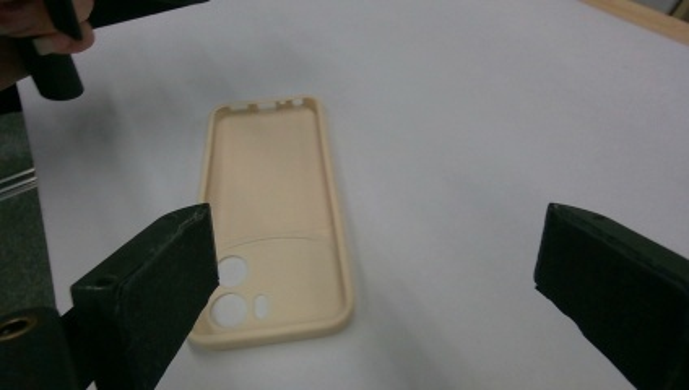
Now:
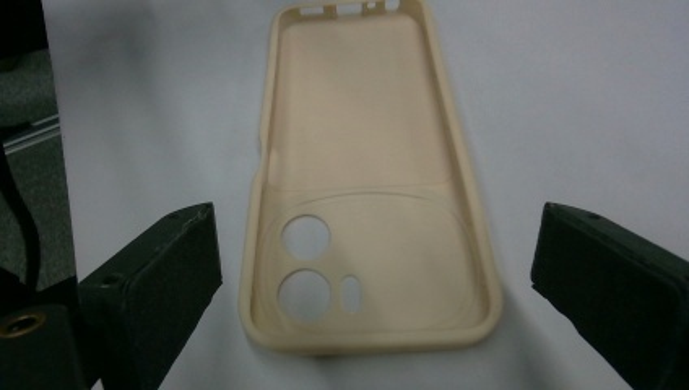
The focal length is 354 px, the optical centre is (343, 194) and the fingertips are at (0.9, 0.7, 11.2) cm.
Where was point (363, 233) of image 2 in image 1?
[270, 265]
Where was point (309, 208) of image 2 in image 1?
[233, 251]
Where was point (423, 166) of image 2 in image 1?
[312, 217]
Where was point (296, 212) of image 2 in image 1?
[224, 254]
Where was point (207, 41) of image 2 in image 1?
[159, 131]
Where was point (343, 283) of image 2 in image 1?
[256, 299]
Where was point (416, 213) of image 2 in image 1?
[306, 249]
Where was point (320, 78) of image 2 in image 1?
[244, 157]
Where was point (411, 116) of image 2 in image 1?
[307, 181]
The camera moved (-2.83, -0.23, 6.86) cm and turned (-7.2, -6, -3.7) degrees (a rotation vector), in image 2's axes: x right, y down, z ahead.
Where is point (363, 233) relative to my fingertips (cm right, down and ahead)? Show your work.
In image 1: (270, 265)
Lens distortion: small
Corrected for the turn = (270, 265) rotated by (7.2, 6, 3.7) degrees = (306, 215)
Disparity in x = 306 - 363 = -57 px
Pixels from centre = 306 - 343 = -37 px
Depth = (focal length * move right - pixels from centre * move ahead) / disparity = (354 * (-2.83) - (-37) * 6.86) / (-57) = (-1001.82 - (-253.82)) / (-57) = -748 / (-57) = 13.1 cm
Right of the camera = (x - centre x) * depth / focal length = (363 - 343) * 13.1 / 354 = 0.7 cm
Down from the camera = (y - centre y) * depth / focal length = (233 - 194) * 13.1 / 354 = 1.4 cm
Offset = (right, down, depth) - fingertips = (0.7, 1.4, 13.1) - (0.9, 0.7, 11.2) = (-0.2, 0.7, 1.9) cm
Between the fingers? no
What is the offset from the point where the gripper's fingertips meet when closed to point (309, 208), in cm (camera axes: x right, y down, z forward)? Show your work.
In image 1: (233, 251)
Lens distortion: small
Corrected for the turn = (233, 251) rotated by (7.2, 6, 3.7) degrees = (272, 199)
Disparity in x = 272 - 309 = -37 px
Pixels from centre = 272 - 343 = -71 px
Depth = (focal length * move right - pixels from centre * move ahead) / disparity = (354 * (-2.83) - (-71) * 6.86) / (-37) = (-1001.82 - (-487.06)) / (-37) = -514.76 / (-37) = 13.9 cm
Right of the camera = (x - centre x) * depth / focal length = (309 - 343) * 13.9 / 354 = -1.3 cm
Down from the camera = (y - centre y) * depth / focal length = (208 - 194) * 13.9 / 354 = 0.5 cm
Offset = (right, down, depth) - fingertips = (-1.3, 0.5, 13.9) - (0.9, 0.7, 11.2) = (-2.2, -0.2, 2.7) cm
Between the fingers? no
